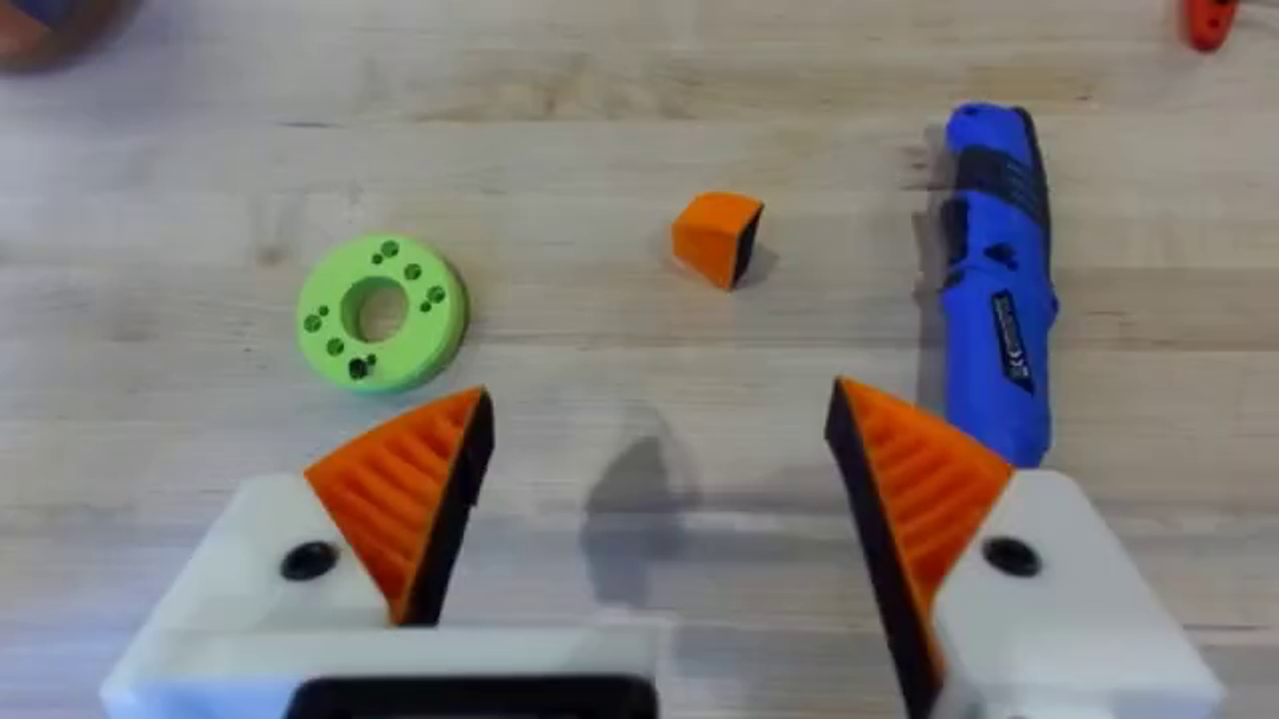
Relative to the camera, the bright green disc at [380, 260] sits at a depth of 0.409 meters.
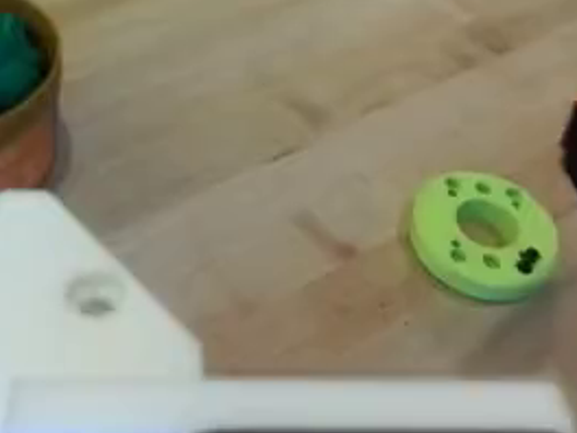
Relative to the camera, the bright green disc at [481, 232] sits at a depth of 0.506 meters.
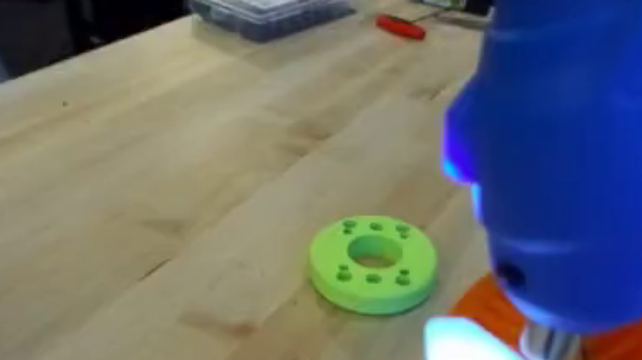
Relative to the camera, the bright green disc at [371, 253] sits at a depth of 0.440 meters.
